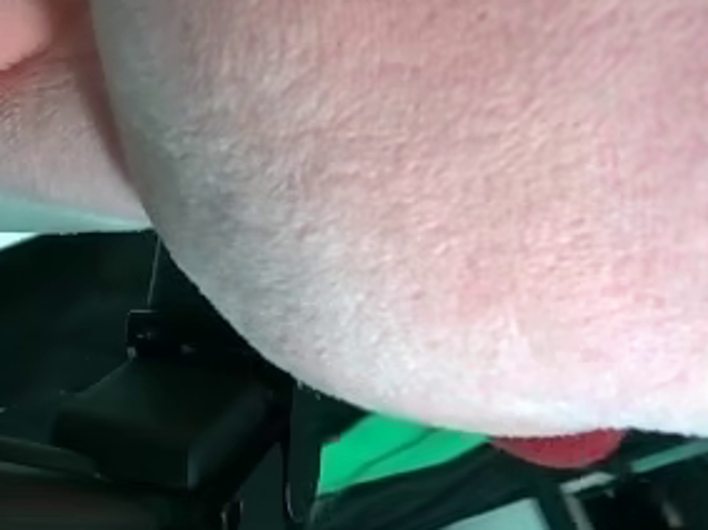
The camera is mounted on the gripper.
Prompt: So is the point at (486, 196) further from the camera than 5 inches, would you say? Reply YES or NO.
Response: NO

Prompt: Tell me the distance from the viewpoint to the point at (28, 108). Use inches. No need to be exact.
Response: 3 inches

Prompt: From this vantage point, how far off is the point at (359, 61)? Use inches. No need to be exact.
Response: 3 inches

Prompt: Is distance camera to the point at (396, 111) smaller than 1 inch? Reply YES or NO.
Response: NO

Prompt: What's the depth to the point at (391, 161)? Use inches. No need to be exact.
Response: 3 inches

